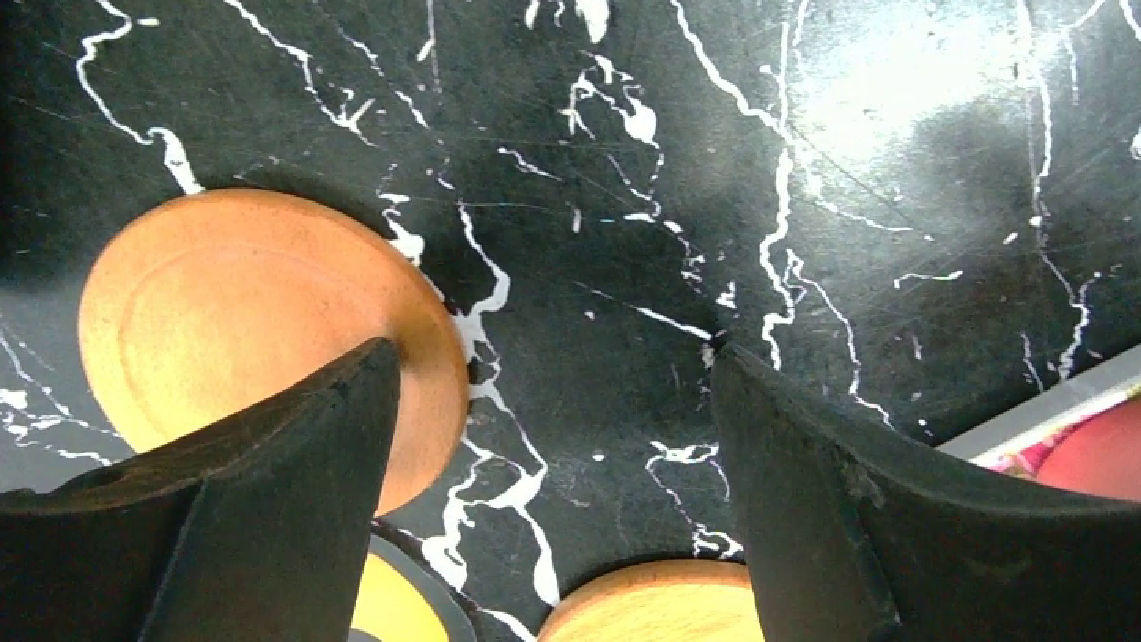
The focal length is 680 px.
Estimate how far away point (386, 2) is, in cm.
12.4
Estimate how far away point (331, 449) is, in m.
0.106
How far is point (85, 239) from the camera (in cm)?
15.1
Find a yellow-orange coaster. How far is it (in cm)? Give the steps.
Position in the image: (244, 284)
Edges: (86, 289), (466, 389)
Span in the image = sqrt((466 - 86)^2 + (389 - 289)^2) = 393 px
True span ≈ 8.6 cm
Distance = focal length * true span / span in the image = 680 * 8.6 / 393 = 14.9 cm
